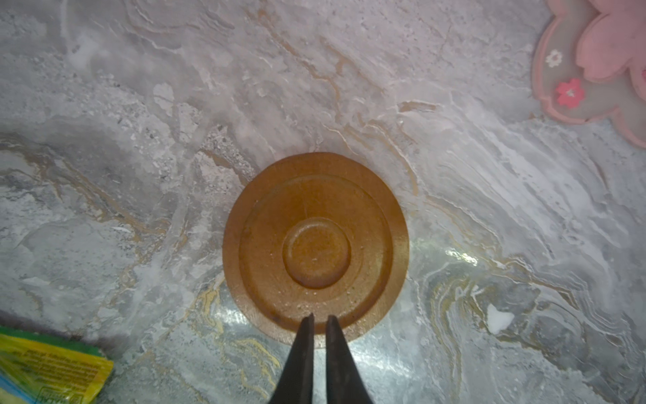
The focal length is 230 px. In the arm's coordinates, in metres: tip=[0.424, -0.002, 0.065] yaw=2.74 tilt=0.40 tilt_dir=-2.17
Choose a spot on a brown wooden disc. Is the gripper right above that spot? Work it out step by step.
Brown wooden disc: pixel (315, 248)
Going straight down, the gripper lands at: (314, 281)
Gap right in the image: about 0.000 m
Gap up in the image: about 0.018 m
Image right, in the arm's axes = (cos(yaw), sin(yaw)) = (cos(2.74), sin(2.74)) = (-0.920, 0.391)
Image up, in the arm's axes = (-sin(yaw), cos(yaw)) = (-0.391, -0.920)
Move = gap right * image right + gap up * image up = 0.000 * (-0.920, 0.391) + 0.018 * (-0.391, -0.920) = (-0.007, -0.017) m
Target = tip + move = (0.424, -0.002) + (-0.007, -0.017) = (0.417, -0.019) m
Length of the move = sqrt((-0.007)^2 + (-0.017)^2) = 0.018 m
Lined up (within 0.02 m)? 0.018 < 0.02, so yes
